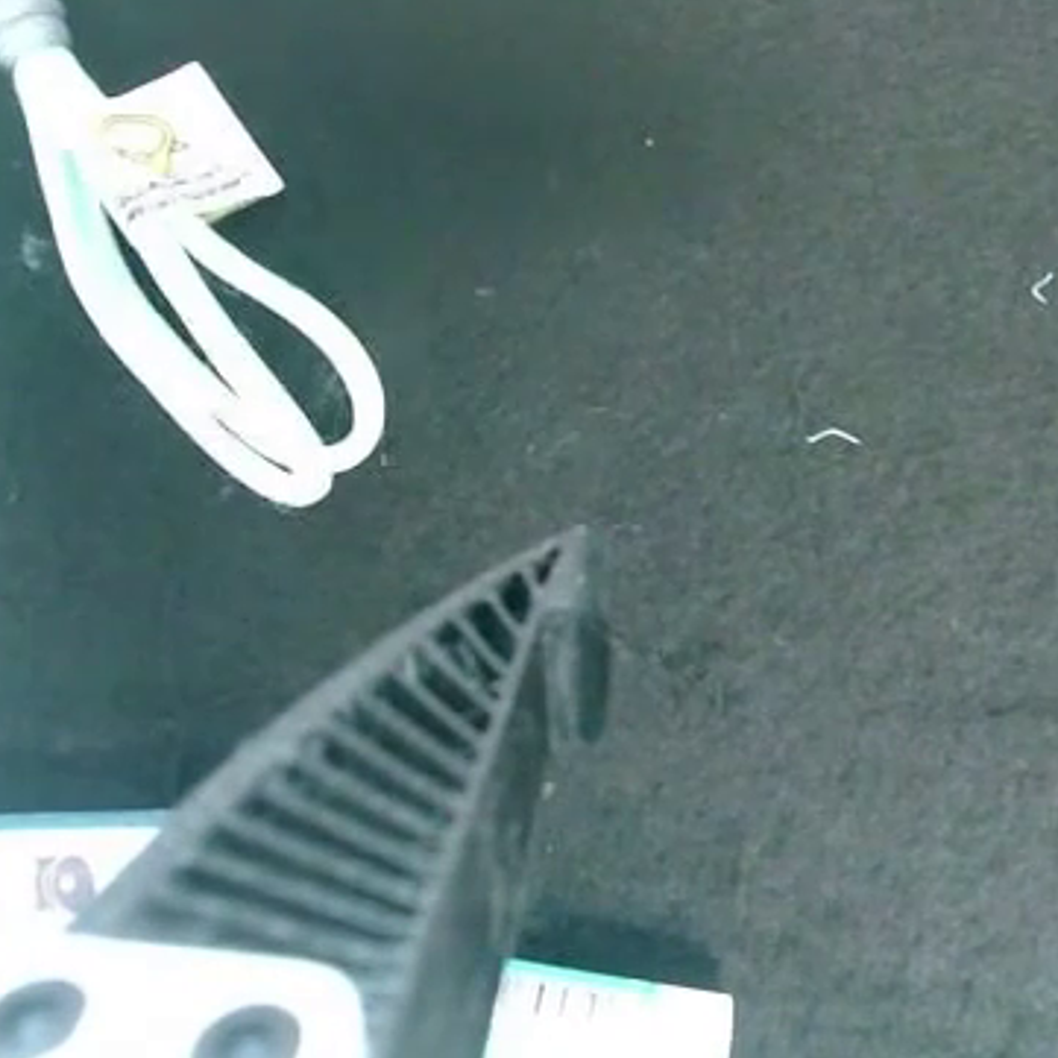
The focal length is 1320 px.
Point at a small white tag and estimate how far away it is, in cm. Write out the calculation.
Location: (171, 150)
Edges: (97, 190), (241, 124)
Span in the image = √((241 - 97)² + (190 - 124)²) = 158 px
Actual span ≈ 2.9 cm
Distance from the camera = focal length · actual span / span in the image = 1320 · 2.9 / 158 = 24.2 cm
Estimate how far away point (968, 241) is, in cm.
24.4
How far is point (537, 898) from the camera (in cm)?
23.2
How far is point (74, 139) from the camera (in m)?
0.248
